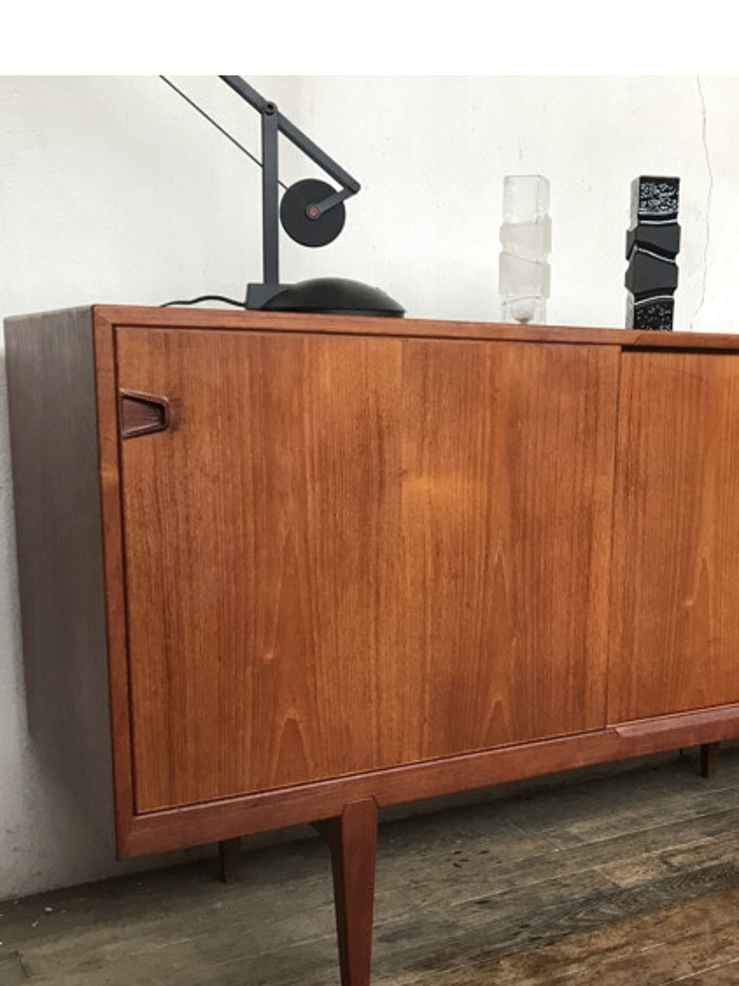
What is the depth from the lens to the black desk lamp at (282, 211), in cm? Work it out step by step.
Edges: (241, 78), (241, 309)
Actual span parallel to the image plane ≈ 30.1 cm
Apparent span = 309 − 78 = 231 px
Focal length ≈ 1180 px
Depth = focal length × actual span ÷ apparent span = 1180 × 30.1 ÷ 231 = 153.8 cm
